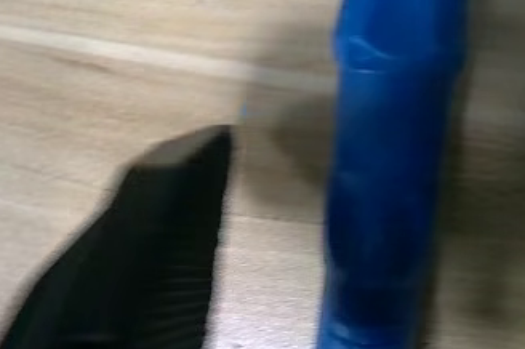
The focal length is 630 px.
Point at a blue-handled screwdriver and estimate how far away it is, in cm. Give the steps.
Position in the image: (397, 168)
Edge pixels: (335, 148), (444, 160)
Span in pixels = sqrt((444 - 335)^2 + (160 - 148)^2) = 110 px
True span: about 1.7 cm
Depth = focal length * true span / span in pixels = 630 * 1.7 / 110 = 9.7 cm
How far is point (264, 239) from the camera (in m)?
0.11
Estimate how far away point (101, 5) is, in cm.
11.9
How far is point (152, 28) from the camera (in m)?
0.12
